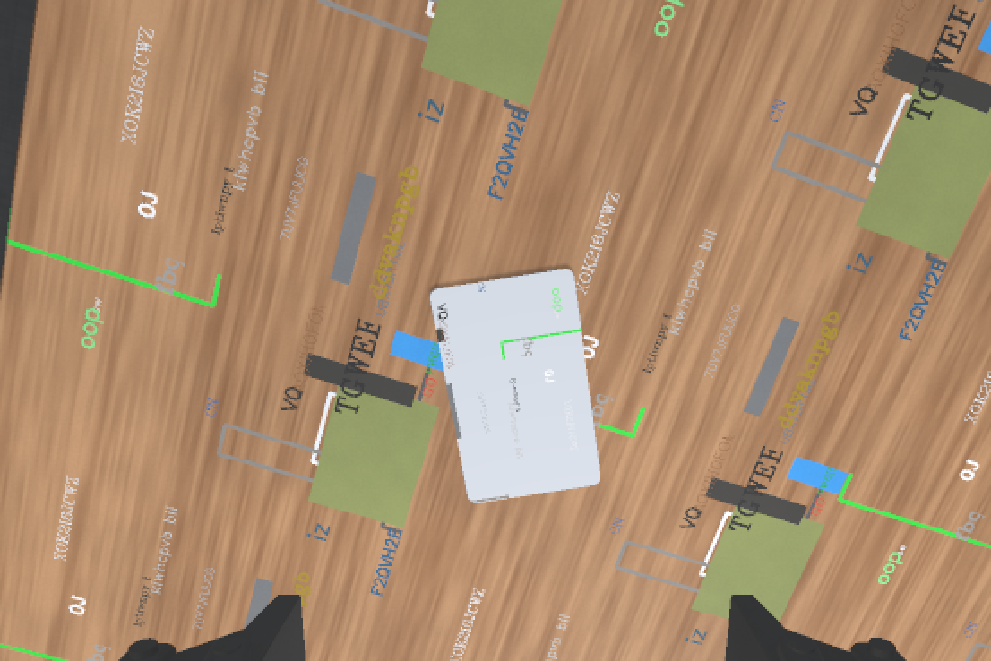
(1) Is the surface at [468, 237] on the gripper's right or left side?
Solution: left
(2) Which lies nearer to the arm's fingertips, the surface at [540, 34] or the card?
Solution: the card
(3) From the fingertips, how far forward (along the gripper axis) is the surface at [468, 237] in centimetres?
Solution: 11.8 centimetres
